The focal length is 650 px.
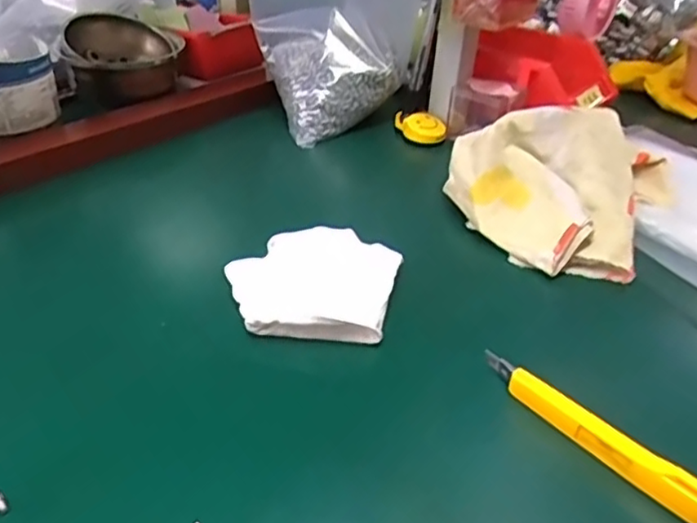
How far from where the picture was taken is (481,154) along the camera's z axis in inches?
21.19

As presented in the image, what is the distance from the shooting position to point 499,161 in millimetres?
536

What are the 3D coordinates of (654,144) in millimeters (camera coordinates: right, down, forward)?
(303, -117, 646)

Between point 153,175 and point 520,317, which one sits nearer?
point 520,317

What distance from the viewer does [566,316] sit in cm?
48.0

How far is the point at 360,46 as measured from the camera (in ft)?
2.15

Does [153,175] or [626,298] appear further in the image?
[153,175]

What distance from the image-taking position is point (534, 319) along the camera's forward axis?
0.49m

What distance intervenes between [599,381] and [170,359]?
33.4cm

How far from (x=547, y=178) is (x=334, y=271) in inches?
7.88

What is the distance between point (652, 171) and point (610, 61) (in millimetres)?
420

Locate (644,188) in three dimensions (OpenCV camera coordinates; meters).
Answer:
(0.248, -0.061, 0.547)

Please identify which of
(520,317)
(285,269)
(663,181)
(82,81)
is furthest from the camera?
(82,81)

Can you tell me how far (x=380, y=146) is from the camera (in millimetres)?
694

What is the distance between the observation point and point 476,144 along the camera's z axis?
55.0cm

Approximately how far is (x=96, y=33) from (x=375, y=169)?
32.9 centimetres

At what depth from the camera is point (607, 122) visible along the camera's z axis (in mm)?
547

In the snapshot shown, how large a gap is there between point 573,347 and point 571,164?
152mm

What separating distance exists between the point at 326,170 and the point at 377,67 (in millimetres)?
125

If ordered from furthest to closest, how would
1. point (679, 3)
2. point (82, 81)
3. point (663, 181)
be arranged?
point (679, 3) > point (82, 81) > point (663, 181)

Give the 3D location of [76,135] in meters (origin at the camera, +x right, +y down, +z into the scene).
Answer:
(-0.274, -0.127, 0.652)

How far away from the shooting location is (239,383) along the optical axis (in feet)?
1.73
